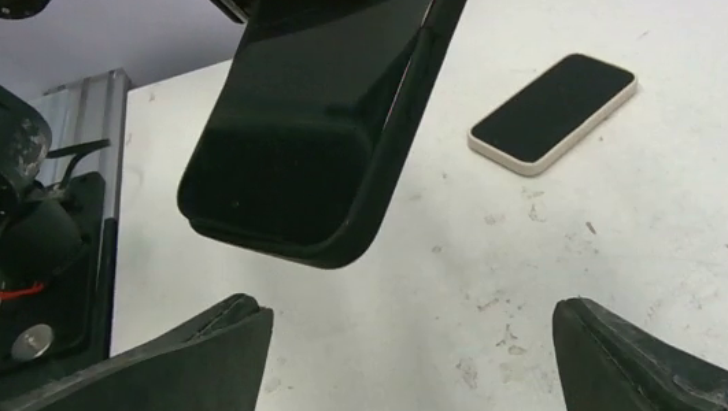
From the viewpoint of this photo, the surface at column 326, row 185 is 15.8 centimetres away.
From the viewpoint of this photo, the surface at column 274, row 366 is 38.5 centimetres away.
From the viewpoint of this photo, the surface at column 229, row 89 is 19.7 centimetres away.
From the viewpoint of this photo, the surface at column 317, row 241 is 15.2 centimetres away.
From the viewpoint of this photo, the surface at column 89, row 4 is 67.1 centimetres away.
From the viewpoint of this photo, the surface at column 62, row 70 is 70.9 centimetres away.
